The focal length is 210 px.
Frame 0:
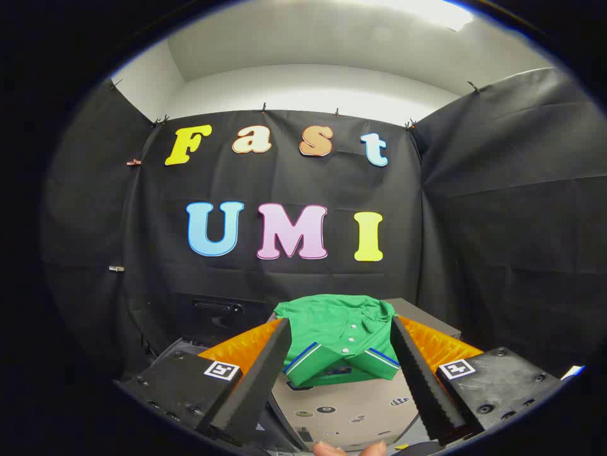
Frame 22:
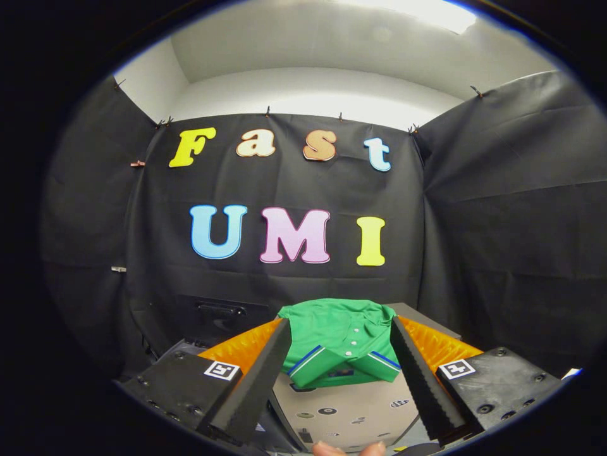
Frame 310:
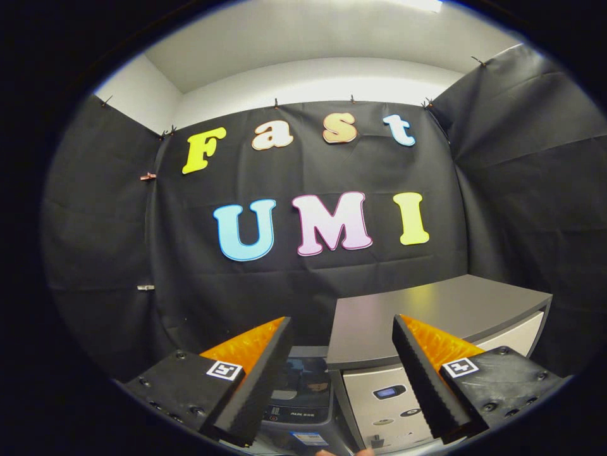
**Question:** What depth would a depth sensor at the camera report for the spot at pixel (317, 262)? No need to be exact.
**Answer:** 931 mm.

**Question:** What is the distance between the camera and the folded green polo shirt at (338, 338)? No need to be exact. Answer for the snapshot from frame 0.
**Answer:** 284 mm.

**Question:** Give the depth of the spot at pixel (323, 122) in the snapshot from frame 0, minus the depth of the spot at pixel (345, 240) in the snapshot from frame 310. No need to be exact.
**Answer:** 229 mm.

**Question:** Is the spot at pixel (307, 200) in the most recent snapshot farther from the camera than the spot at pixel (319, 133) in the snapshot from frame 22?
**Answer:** No.

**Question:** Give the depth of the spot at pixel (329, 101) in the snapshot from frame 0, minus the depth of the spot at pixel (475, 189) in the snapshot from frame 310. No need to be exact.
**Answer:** 449 mm.

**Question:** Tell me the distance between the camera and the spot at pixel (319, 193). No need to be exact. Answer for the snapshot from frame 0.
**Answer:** 1079 mm.

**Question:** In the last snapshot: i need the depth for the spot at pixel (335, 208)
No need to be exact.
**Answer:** 967 mm.

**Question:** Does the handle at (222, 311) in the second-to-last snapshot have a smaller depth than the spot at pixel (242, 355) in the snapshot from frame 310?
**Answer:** No.

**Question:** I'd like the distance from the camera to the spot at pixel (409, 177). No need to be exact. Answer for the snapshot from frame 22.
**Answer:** 1099 mm.

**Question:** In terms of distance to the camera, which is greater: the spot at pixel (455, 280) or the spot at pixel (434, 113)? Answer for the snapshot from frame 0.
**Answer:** The spot at pixel (434, 113).

